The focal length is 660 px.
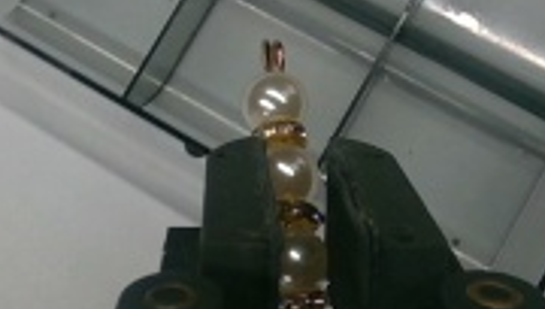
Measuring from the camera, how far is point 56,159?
213mm

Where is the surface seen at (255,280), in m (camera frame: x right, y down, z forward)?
(-0.002, 0.015, 0.077)

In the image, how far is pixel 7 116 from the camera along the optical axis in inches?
8.50

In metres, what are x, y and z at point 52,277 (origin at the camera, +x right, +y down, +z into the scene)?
(-0.071, 0.039, 0.208)

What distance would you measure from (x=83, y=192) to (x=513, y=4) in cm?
14.8

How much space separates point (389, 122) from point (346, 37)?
0.030m

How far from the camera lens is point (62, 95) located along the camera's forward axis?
21.6 centimetres

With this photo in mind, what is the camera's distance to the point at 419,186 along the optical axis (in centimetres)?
20.3

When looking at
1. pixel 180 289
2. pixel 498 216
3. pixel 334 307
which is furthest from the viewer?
pixel 498 216

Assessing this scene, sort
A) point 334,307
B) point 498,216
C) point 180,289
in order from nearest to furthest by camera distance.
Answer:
point 180,289, point 334,307, point 498,216

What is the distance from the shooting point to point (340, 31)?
8.29 inches

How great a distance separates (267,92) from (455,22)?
4.58 inches

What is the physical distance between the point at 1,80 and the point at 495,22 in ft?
0.530

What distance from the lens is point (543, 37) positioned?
0.206 metres

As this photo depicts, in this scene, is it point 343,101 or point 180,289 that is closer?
point 180,289

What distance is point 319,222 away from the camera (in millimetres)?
107

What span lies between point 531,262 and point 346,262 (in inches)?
4.17

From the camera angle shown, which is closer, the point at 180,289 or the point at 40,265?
the point at 180,289

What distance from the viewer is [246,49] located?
212mm

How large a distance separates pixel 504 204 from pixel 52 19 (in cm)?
15.6

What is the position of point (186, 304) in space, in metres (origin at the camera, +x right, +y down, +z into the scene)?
(-0.009, 0.016, 0.070)

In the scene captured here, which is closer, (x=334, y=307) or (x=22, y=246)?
(x=334, y=307)

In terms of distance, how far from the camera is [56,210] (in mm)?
211
